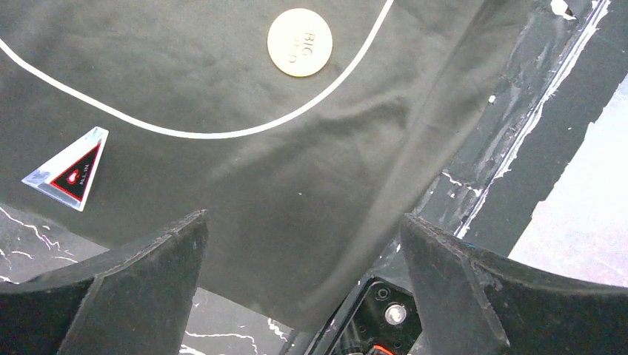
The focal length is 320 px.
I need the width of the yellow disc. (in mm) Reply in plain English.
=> That'd be about 51 mm.
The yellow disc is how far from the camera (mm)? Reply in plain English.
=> 251 mm or so.
